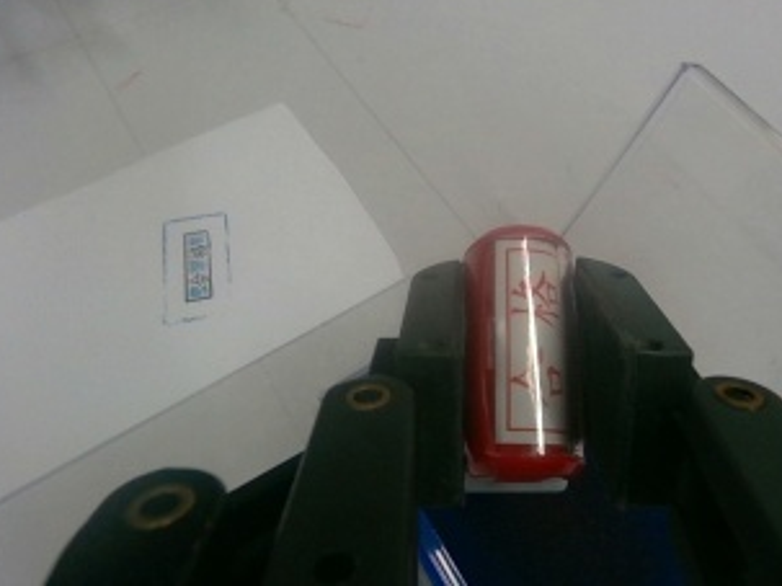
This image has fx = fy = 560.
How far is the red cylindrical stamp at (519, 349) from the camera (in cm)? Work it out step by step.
Actual size ~ 4.3 cm
Endpoints: (515, 228), (524, 481)
Apparent size = sqrt((524 - 515)**2 + (481 - 228)**2) = 253 px
Depth = focal length * actual size / apparent size = 560 * 4.3 / 253 = 9.5 cm
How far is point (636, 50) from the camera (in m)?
0.280
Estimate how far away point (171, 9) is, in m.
0.275
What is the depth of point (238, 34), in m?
0.269
